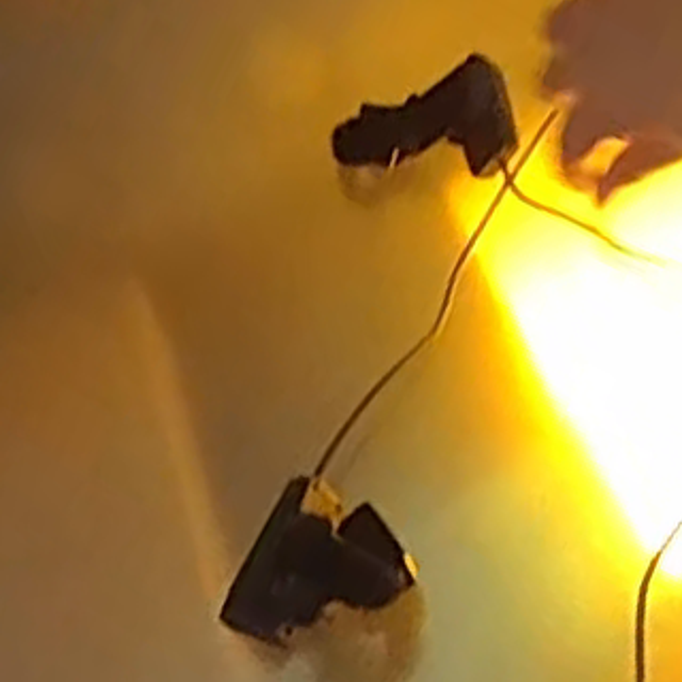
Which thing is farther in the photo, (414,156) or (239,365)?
(239,365)

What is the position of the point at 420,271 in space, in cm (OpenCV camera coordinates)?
(6.1, -5.2, 93.8)

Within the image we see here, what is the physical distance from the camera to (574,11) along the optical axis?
53.8 centimetres

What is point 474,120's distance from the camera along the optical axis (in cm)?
67.3

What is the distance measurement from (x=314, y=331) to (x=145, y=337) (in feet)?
0.40

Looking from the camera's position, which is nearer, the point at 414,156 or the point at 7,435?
the point at 414,156

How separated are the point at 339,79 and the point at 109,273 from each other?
8.95 inches

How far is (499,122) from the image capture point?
2.206 ft

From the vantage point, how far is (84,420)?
909 mm

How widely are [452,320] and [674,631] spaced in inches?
11.11

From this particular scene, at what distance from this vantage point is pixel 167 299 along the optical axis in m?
0.93

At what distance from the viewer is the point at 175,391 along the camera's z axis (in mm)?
923

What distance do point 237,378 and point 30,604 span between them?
8.18 inches

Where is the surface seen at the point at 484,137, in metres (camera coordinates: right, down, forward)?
(0.079, -0.112, 0.674)

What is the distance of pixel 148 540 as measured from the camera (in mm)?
903

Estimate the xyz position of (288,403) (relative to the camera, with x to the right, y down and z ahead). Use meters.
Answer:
(-0.038, 0.046, 0.928)

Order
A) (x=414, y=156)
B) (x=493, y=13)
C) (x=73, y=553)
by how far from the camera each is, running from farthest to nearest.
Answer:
(x=493, y=13), (x=73, y=553), (x=414, y=156)

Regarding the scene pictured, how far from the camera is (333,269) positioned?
946mm

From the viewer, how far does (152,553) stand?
2.963 feet

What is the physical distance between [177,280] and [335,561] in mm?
448

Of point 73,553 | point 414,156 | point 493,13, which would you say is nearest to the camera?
point 414,156

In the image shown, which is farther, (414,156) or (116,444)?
(116,444)

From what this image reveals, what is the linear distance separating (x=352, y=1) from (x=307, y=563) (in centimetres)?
55.5
